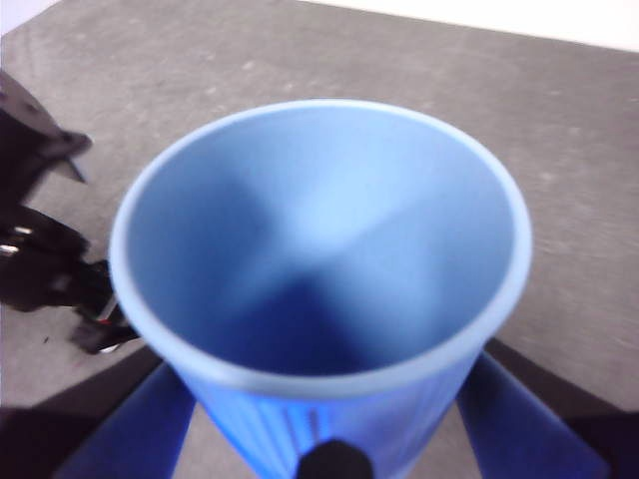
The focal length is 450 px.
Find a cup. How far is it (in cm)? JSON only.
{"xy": [320, 256], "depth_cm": 13.3}
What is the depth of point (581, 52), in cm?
58.8
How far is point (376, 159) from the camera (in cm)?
11.2
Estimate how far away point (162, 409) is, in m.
0.099
